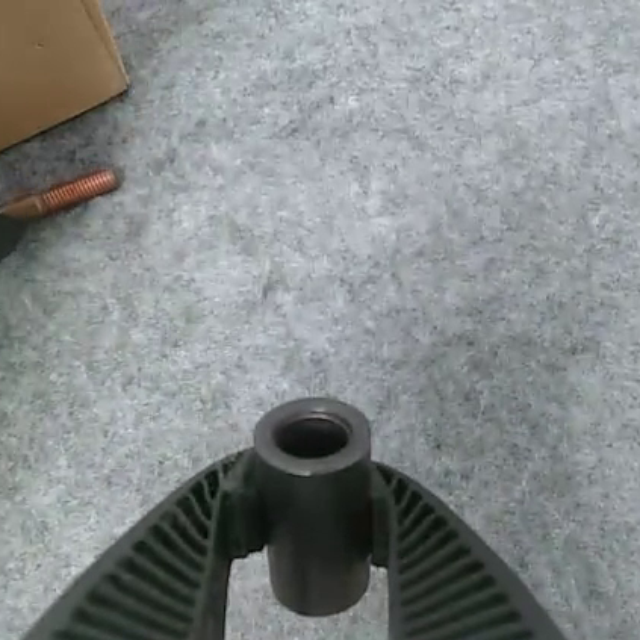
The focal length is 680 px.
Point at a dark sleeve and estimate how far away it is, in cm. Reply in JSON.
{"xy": [309, 528], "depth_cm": 11.9}
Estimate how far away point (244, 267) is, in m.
0.25
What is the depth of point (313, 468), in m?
0.11
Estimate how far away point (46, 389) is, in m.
0.24
